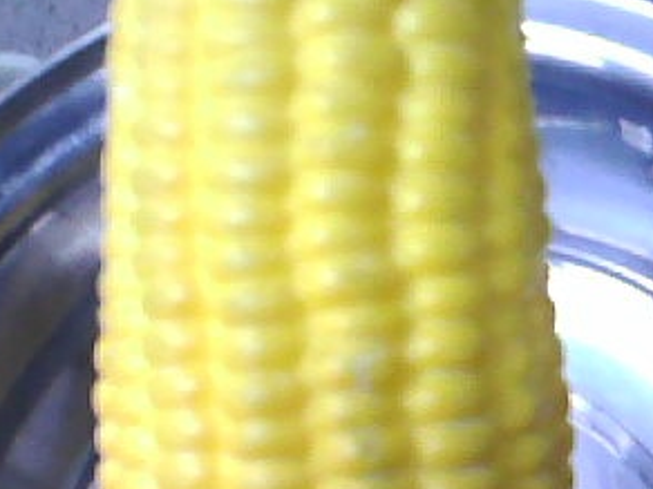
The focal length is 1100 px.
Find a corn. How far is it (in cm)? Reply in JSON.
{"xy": [334, 434], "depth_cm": 8.7}
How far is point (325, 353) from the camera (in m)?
0.088
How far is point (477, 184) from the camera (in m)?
0.094
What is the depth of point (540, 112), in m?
0.226
